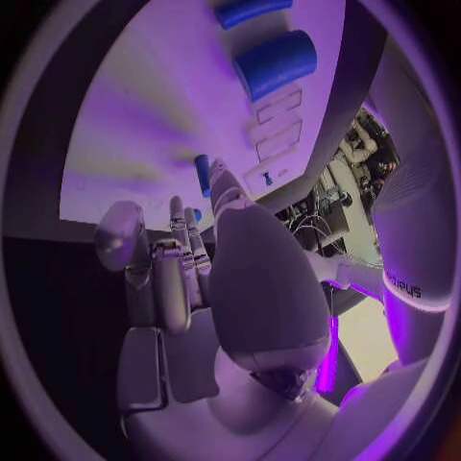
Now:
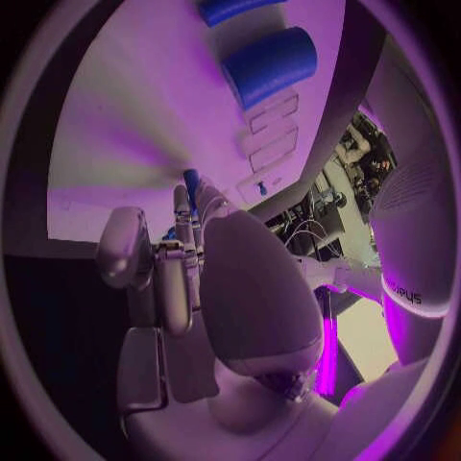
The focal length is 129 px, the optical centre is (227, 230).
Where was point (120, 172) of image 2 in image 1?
[136, 155]
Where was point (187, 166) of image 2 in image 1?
[199, 152]
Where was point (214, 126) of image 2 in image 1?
[225, 116]
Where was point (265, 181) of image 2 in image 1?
[271, 171]
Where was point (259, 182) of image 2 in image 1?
[265, 173]
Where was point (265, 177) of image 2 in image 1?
[271, 167]
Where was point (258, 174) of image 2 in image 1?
[264, 164]
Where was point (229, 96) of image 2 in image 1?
[239, 90]
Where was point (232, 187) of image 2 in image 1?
[240, 176]
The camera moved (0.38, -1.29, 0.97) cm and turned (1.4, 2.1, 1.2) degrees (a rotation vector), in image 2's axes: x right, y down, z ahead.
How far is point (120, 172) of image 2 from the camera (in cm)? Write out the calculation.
Same point in image 1: (136, 155)
Lens distortion: too large to triangulate
Depth ≈ 9.3 cm
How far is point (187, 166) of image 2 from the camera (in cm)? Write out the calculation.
Same point in image 1: (199, 152)
Lens distortion: too large to triangulate
Depth ≈ 13.4 cm
